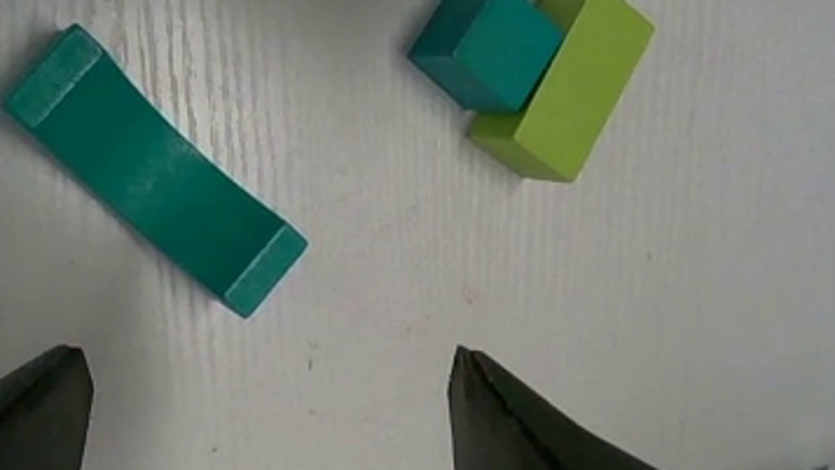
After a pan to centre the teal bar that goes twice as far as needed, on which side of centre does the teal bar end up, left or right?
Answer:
right
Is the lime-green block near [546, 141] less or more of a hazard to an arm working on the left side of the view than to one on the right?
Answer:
less
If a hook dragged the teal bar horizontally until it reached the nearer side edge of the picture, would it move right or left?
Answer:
left
